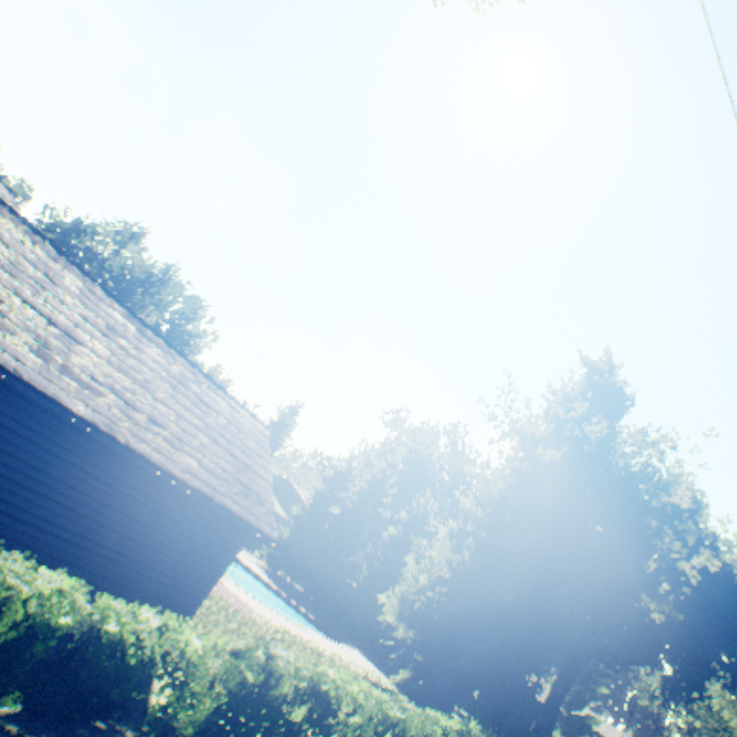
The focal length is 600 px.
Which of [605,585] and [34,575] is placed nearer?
[34,575]

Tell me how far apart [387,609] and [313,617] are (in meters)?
7.99

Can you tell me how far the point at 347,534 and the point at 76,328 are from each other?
151 feet

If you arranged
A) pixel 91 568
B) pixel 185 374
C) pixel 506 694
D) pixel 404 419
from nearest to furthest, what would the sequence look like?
pixel 91 568 → pixel 185 374 → pixel 506 694 → pixel 404 419

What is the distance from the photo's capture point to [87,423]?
12303mm

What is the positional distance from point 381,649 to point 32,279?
45.8 m

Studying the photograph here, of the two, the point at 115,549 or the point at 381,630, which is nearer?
the point at 115,549

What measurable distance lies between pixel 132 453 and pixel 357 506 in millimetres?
44362

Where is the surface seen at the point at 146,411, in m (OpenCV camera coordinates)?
(-4.55, 0.81, 13.92)

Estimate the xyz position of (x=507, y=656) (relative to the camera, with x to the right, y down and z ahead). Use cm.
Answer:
(796, 1558, 3416)

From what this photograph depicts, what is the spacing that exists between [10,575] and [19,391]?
303cm

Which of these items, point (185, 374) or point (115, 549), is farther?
point (185, 374)

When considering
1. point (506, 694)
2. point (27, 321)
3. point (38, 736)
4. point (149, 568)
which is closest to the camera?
point (38, 736)

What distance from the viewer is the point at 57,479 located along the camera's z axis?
12.5 meters

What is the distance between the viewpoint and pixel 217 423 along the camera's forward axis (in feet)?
53.9

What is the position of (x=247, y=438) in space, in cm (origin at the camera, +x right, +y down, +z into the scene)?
(-310, 178, 1756)

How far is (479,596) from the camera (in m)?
35.3

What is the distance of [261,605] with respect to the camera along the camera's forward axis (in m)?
33.8

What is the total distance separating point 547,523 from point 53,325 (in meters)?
30.5

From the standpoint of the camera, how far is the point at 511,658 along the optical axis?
33.8m

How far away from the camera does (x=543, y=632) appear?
3628cm

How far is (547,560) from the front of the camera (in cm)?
3649

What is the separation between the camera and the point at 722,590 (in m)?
46.8
